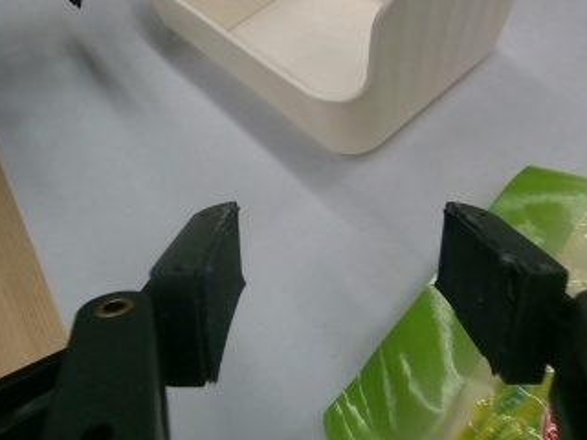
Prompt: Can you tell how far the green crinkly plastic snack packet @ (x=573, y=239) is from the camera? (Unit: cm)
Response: 14.4 cm

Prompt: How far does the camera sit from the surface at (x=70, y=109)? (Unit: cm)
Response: 29.4 cm

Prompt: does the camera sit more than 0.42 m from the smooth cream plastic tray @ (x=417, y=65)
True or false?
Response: false

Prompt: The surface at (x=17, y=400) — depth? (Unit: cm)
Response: 6.4 cm

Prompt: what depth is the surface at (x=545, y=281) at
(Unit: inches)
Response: 2.7 in

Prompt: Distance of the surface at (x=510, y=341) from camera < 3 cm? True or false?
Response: false

